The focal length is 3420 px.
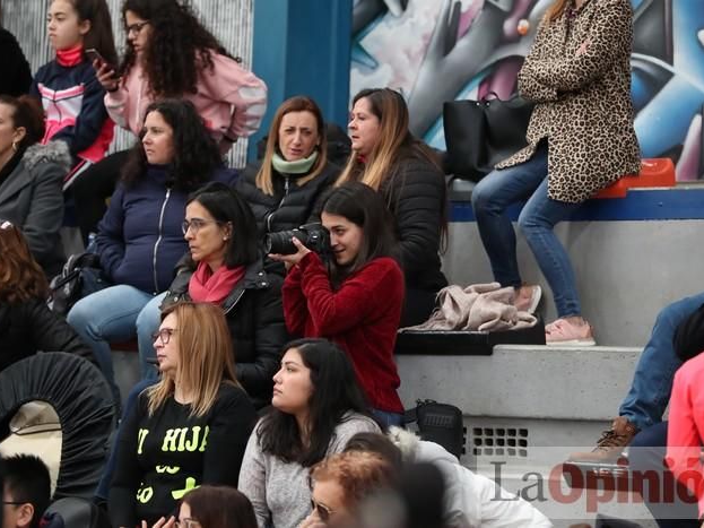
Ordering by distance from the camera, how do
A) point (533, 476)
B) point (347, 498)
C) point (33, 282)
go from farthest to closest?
point (33, 282) → point (533, 476) → point (347, 498)

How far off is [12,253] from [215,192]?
4.72 ft

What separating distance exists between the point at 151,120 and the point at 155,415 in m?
3.36

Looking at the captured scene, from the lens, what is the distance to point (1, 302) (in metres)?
16.1

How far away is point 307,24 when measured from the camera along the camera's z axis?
20.4 metres

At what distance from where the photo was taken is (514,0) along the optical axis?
784 inches

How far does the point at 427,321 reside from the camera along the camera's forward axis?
51.1ft

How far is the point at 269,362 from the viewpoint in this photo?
569 inches

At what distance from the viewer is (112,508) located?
1327 cm

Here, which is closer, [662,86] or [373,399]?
[373,399]

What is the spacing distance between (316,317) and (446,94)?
6.70 meters

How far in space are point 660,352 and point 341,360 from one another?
1267mm

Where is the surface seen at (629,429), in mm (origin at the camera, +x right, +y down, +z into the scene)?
(1056, 627, 12989)

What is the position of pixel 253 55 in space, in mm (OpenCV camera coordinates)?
(-586, -1240, 20408)

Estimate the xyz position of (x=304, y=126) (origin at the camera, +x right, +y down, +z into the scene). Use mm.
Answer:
(-219, -637, 15821)

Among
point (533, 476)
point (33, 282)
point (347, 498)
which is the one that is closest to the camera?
point (347, 498)

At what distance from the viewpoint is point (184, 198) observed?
16.5 m

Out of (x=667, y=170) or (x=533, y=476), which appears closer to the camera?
(x=533, y=476)

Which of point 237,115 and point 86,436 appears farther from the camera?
point 237,115

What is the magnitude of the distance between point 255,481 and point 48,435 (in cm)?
244

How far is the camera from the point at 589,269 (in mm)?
16700

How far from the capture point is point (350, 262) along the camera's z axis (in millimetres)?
14125

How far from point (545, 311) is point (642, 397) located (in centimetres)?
355
